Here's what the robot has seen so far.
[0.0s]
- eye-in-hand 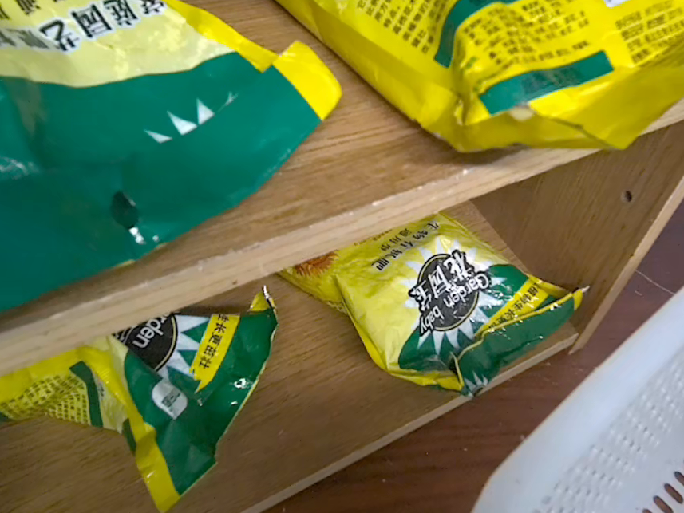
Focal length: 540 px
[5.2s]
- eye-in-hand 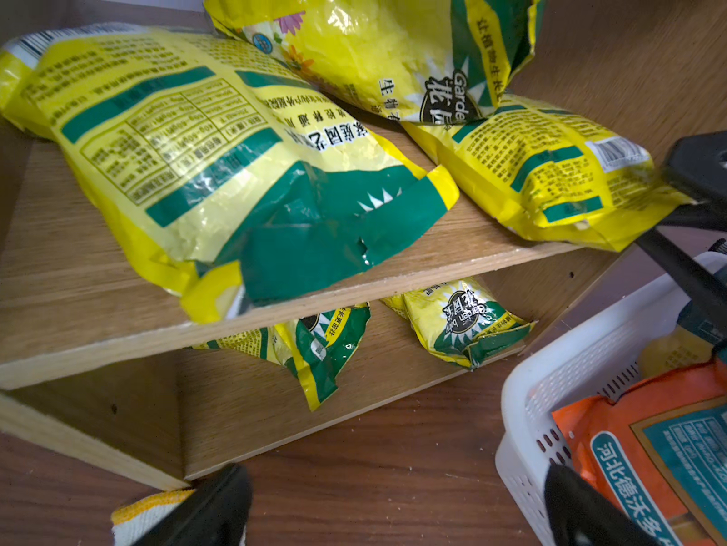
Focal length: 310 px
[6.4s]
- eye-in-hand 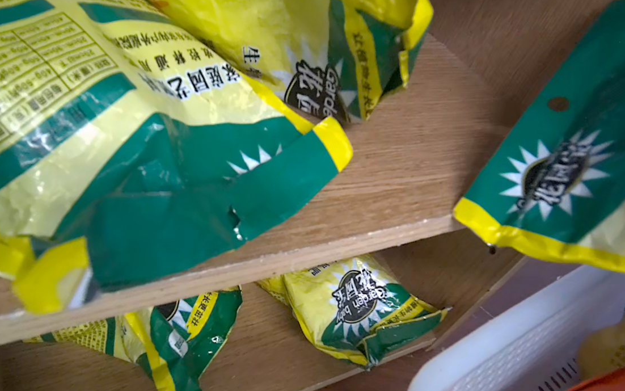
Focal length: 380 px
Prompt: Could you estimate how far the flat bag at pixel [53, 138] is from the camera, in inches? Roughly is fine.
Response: 4 in

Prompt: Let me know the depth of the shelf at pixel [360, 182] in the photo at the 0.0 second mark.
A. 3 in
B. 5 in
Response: B

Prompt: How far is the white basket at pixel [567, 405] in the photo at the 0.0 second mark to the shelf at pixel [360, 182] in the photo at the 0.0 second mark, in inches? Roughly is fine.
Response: 4 in

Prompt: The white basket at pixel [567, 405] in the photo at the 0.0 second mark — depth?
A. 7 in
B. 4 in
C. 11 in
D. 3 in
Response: A

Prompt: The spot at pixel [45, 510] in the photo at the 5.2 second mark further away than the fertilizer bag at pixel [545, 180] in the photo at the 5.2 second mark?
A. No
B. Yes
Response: B

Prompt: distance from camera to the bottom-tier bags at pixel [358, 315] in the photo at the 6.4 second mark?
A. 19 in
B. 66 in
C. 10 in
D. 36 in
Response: C

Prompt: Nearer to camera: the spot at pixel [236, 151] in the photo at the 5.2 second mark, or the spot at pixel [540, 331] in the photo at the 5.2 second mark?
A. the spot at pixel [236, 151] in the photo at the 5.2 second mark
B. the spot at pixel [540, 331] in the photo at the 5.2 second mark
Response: A

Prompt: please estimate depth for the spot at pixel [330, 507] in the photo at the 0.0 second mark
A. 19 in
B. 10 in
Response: B

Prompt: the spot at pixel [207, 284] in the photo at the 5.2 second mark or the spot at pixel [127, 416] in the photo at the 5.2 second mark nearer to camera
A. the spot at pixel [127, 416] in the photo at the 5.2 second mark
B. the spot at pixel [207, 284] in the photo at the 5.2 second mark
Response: B

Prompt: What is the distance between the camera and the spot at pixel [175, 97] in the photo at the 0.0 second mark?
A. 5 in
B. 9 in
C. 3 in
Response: A

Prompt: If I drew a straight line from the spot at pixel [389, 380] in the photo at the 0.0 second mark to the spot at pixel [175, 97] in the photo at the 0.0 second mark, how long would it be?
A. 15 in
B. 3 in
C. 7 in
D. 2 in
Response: C

